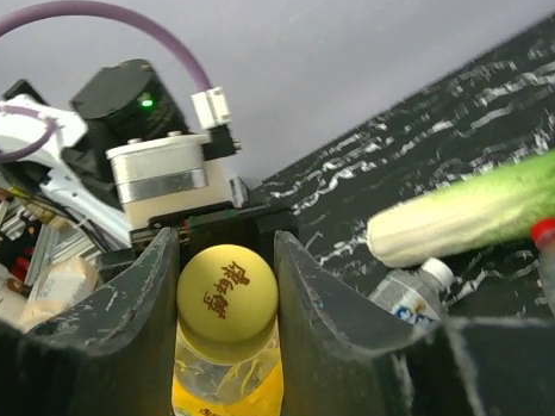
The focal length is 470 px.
Query: A guess about which side of the red cap at (550,224) the white cap at (435,266) is on turned out incorrect. Which side was guessed, right or left?
(1) right
(2) left
Result: 1
Query: Sweeping the white cap at (435,266) closer to the yellow bottle at (217,352): fingers go on which side of the white cap at (435,266), right or left, in the camera view?
(1) right
(2) left
Result: 1
Query: Going by the picture, should the red cap at (550,224) be shifted left or right to make it more off-centre?
(1) left
(2) right
Result: 2
